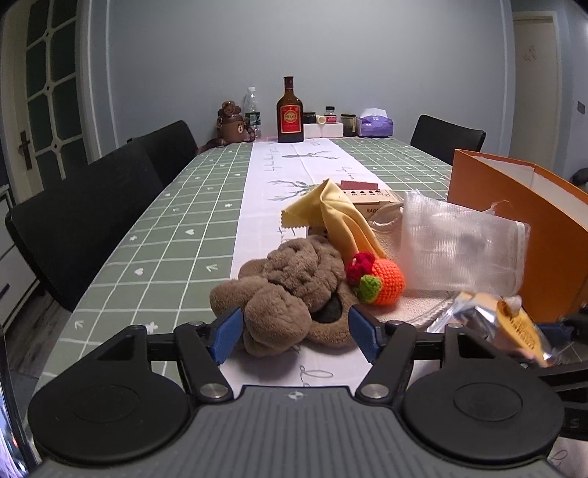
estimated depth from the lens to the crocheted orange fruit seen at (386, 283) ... 0.226 metres.
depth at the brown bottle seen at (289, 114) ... 0.919 metres.
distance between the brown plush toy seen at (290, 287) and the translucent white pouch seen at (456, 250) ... 0.159 metres.
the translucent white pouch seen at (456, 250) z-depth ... 0.230 metres.
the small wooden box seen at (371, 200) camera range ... 0.289 metres.
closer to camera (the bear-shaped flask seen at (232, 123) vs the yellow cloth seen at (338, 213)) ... The yellow cloth.
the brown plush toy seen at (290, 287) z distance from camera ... 0.217 metres.
